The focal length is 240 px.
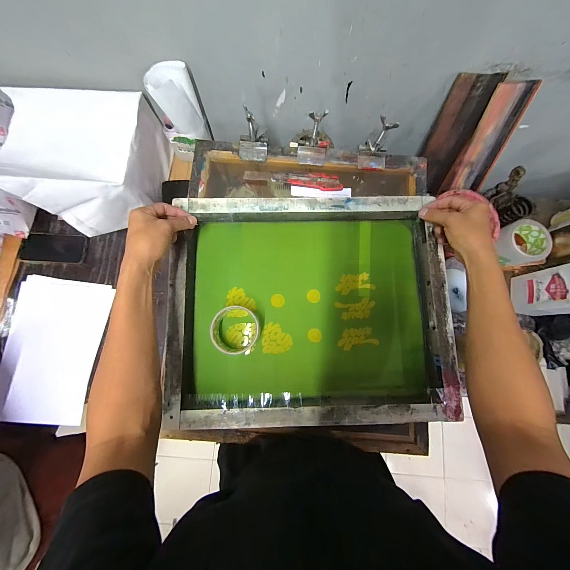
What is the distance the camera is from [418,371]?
1.494 ft

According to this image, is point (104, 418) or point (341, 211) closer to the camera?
point (104, 418)

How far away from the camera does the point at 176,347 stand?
42.2 cm

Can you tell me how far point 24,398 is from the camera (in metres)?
0.607

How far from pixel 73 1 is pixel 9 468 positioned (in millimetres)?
1155

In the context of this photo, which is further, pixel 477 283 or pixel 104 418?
pixel 477 283

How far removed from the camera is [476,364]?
343 mm

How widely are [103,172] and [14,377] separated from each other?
565 mm

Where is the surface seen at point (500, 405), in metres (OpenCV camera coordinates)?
(0.273, 0.153, 0.307)

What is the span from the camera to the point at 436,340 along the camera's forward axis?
43.2 cm

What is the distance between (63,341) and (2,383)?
13.9 cm

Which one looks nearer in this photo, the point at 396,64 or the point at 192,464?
the point at 396,64

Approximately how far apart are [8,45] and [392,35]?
918 millimetres

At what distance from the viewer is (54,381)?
2.158ft

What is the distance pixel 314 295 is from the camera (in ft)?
1.570

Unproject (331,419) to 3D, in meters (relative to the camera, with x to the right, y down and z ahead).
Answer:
(0.078, 0.225, 0.404)

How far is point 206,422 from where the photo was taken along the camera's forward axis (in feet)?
1.322

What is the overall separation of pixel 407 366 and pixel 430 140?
19.43 inches

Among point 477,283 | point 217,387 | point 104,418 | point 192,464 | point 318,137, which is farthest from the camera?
point 192,464

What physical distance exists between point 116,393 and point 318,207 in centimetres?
42.4

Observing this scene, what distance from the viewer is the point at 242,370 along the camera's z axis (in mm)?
454

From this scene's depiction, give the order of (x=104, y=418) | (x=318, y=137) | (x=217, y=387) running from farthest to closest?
(x=318, y=137) > (x=217, y=387) > (x=104, y=418)

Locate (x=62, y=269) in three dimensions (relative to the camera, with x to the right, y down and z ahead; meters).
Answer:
(-0.593, -0.040, 0.644)
